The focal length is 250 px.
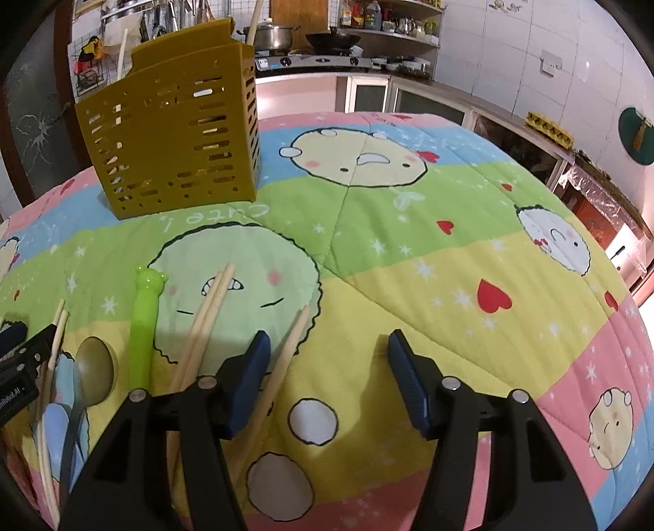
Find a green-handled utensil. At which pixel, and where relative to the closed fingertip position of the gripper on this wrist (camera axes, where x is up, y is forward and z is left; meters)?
(143, 326), offset (0.004, -0.021, 0.102)

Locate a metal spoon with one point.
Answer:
(94, 367)

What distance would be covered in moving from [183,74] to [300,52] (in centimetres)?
136.4

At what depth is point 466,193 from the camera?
0.682ft

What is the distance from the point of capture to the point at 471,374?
108 mm

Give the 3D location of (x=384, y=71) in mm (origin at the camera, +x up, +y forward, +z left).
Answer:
(1306, 1262, -374)

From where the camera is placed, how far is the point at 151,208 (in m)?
0.18

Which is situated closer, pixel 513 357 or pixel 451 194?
pixel 513 357

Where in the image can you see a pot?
(274, 36)

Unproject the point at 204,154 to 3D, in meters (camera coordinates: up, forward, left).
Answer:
(0.087, 0.162, 0.095)

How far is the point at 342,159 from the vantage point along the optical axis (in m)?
0.24

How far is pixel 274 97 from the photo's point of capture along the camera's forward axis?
0.95m

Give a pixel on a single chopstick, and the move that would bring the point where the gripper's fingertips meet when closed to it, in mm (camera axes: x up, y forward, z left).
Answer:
[290,347], offset (-3, -10, 20)

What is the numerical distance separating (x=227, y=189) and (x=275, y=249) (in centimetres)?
7.8

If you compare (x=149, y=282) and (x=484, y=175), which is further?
(x=484, y=175)

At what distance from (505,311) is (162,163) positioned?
27.1cm

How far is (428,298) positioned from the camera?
0.451ft

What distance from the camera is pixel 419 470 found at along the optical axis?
0.08m

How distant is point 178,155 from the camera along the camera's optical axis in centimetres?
15.7

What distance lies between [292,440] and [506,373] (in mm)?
117

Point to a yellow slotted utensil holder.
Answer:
[171, 135]

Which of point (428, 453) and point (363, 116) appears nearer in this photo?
point (428, 453)
